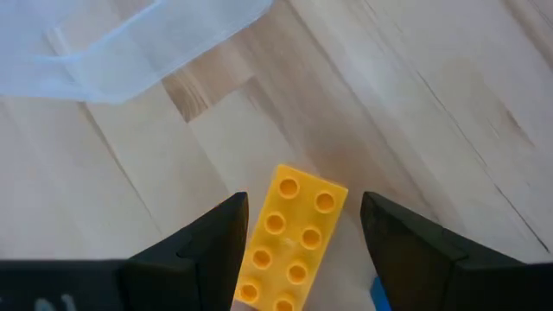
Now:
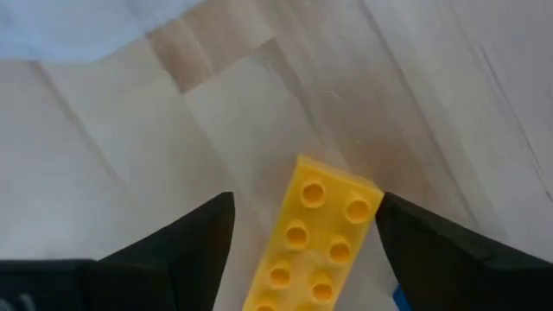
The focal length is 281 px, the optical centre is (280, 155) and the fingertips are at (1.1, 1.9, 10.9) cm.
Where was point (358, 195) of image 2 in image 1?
[324, 189]
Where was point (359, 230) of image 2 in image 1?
[327, 220]
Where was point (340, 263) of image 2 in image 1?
[312, 248]
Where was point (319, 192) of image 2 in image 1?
[293, 186]
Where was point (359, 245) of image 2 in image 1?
[329, 234]
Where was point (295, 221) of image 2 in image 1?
[272, 213]
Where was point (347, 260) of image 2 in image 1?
[318, 246]
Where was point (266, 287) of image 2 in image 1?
[250, 267]
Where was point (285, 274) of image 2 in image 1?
[266, 256]
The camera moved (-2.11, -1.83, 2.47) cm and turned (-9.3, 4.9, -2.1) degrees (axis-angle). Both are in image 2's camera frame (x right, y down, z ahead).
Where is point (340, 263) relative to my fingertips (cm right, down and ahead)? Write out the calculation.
Match in image 1: (312, 248)
Lens distortion: small
With the camera's turn undone = (312, 248) rotated by (9.3, -4.9, 2.1) degrees = (285, 200)
Shift in y = 200 − 263 = -63 px
Pixels from centre = 200 − 155 = 45 px
Depth = (focal length × move down − pixels from centre × move ahead) ÷ shift = (281 × (-1.83) − 45 × 2.47) ÷ (-63) = (-514.23 − 111.15) ÷ (-63) = -625.38 ÷ (-63) = 9.9 cm
Right of the camera = (x − centre x) × depth ÷ focal length = (340 − 280) × 9.9 ÷ 281 = 2.1 cm
Down from the camera = (y − centre y) × depth ÷ focal length = (263 − 155) × 9.9 ÷ 281 = 3.8 cm
From the fingertips = (right, down, depth) − fingertips = (2.1, 3.8, 9.9) − (1.1, 1.9, 10.9) = (1.0, 1.9, -1.0) cm
Between the fingers? maybe
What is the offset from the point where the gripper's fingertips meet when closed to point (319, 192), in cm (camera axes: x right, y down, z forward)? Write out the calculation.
Match in image 1: (293, 186)
Lens distortion: small
With the camera's turn undone = (293, 186) rotated by (9.3, -4.9, 2.1) degrees = (269, 140)
Shift in y = 140 − 192 = -52 px
Pixels from centre = 140 − 155 = -15 px
Depth = (focal length × move down − pixels from centre × move ahead) ÷ shift = (281 × (-1.83) − (-15) × 2.47) ÷ (-52) = (-514.23 − (-37.05)) ÷ (-52) = -477.18 ÷ (-52) = 9.2 cm
Right of the camera = (x − centre x) × depth ÷ focal length = (319 − 280) × 9.2 ÷ 281 = 1.3 cm
Down from the camera = (y − centre y) × depth ÷ focal length = (192 − 155) × 9.2 ÷ 281 = 1.2 cm
From the fingertips = (right, down, depth) − fingertips = (1.3, 1.2, 9.2) − (1.1, 1.9, 10.9) = (0.2, -0.7, -1.7) cm
Between the fingers? maybe
